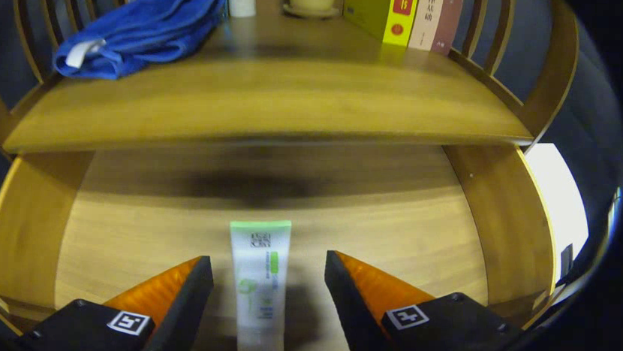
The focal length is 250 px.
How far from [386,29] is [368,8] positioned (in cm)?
6.3

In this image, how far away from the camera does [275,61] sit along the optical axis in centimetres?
18.7

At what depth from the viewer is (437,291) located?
18.9 cm

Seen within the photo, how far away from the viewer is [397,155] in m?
0.293

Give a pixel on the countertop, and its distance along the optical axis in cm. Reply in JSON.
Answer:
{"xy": [268, 101], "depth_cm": 15.2}

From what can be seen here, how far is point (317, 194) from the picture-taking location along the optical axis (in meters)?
0.244

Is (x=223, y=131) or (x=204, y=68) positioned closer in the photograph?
(x=223, y=131)

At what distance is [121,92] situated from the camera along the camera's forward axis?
0.467 feet

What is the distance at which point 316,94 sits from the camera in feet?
0.536

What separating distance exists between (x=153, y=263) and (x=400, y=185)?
26.6 cm

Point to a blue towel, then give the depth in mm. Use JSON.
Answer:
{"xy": [140, 34], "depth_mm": 133}

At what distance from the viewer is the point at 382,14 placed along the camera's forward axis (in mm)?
235

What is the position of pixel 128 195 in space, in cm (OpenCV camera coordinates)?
(-19.2, 2.7, 20.8)

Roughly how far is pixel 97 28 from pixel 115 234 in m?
0.244

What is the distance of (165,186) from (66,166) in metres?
0.136

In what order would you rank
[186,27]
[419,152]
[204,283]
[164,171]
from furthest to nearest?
[419,152]
[164,171]
[186,27]
[204,283]

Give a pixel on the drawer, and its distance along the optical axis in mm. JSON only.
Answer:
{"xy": [140, 237], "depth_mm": 186}

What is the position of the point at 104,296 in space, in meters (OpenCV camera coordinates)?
(-0.180, 0.136, 0.138)

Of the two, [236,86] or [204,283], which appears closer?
[204,283]

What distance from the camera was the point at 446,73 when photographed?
23.7cm

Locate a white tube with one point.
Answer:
(260,289)
